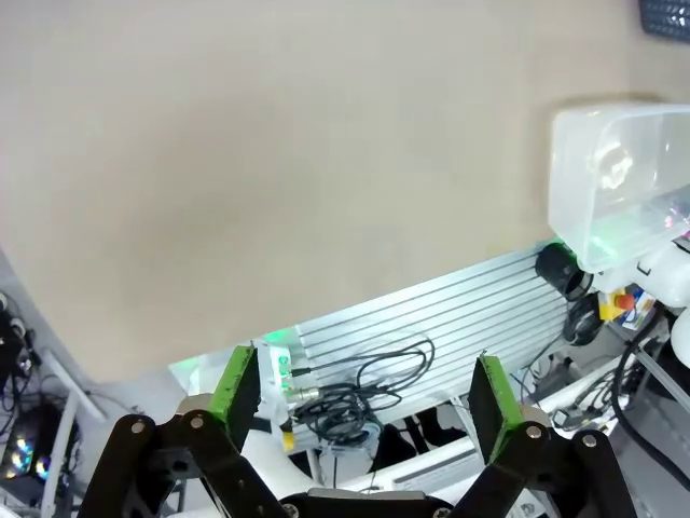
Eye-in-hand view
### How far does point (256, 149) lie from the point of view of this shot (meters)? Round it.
About 0.36 metres.

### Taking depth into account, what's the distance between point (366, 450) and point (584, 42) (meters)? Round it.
About 0.88 metres.

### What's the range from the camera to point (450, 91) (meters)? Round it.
About 0.38 metres.

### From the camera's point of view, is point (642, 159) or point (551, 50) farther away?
Point (642, 159).

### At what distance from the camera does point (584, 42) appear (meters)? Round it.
About 0.37 metres.

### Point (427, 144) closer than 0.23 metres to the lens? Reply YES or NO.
NO.

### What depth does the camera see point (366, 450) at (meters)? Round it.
About 0.83 metres.

